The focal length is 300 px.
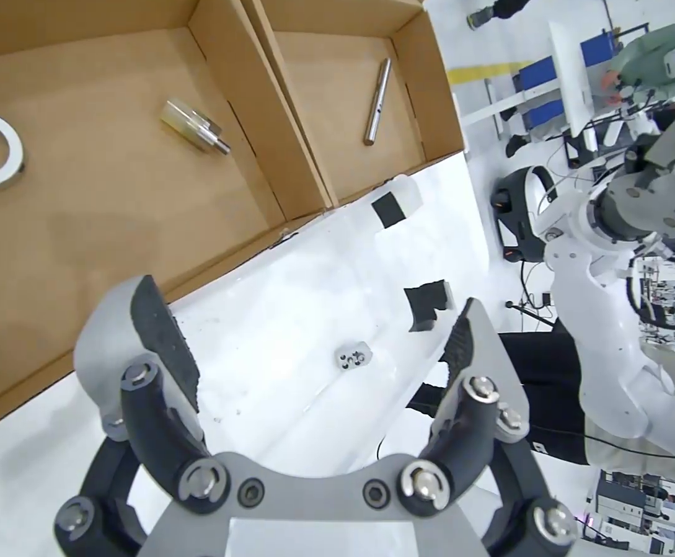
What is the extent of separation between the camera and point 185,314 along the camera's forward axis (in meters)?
0.241

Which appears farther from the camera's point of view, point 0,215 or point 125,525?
point 0,215

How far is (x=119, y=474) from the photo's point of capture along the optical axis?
71mm

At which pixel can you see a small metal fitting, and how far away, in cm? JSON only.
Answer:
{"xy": [195, 126], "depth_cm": 23.9}

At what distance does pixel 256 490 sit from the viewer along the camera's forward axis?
0.058 m

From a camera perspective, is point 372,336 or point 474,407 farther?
point 372,336

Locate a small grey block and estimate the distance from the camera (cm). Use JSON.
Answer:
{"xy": [354, 356], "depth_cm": 35.2}

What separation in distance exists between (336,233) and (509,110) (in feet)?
8.863

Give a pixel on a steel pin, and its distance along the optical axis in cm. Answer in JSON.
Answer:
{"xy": [377, 100], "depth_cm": 41.7}

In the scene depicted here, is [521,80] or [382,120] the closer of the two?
[382,120]

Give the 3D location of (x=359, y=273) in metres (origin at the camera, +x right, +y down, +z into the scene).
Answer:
(0.028, -0.006, 0.393)

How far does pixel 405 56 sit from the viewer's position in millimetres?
454

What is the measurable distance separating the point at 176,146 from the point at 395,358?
379 millimetres

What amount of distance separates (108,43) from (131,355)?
279mm

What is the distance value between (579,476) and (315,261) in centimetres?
459.1

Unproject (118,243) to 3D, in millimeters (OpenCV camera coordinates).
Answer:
(-169, -27, 212)

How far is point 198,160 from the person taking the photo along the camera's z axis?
0.841ft

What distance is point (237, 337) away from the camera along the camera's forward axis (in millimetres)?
273

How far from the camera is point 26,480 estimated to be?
6.37 inches

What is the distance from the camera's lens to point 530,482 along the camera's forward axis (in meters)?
0.075
